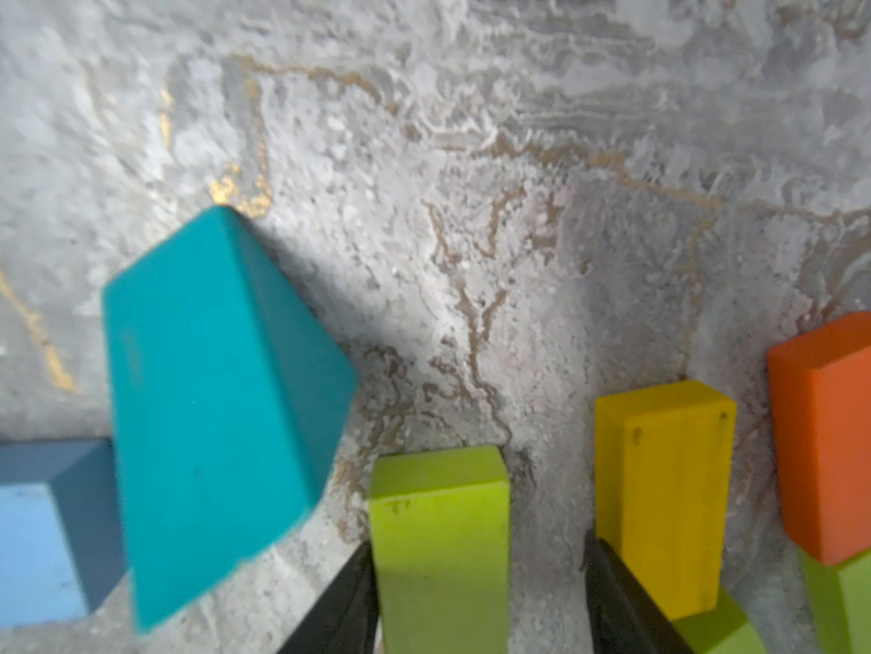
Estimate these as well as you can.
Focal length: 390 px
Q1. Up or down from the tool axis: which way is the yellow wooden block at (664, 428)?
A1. It's up.

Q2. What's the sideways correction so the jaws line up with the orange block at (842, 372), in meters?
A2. Close to 0.085 m right.

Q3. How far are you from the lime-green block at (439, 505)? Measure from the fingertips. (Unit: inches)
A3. Estimated at 1.1 in.

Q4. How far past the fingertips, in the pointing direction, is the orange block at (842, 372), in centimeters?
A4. Something like 1.9 cm.

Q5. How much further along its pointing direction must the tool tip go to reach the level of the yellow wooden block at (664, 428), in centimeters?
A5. Around 0.9 cm forward.

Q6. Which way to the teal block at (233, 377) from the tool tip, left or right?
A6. Easy: left.

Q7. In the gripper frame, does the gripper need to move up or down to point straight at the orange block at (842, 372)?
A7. It's up in the gripper's frame.

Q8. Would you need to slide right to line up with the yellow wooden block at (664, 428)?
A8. yes

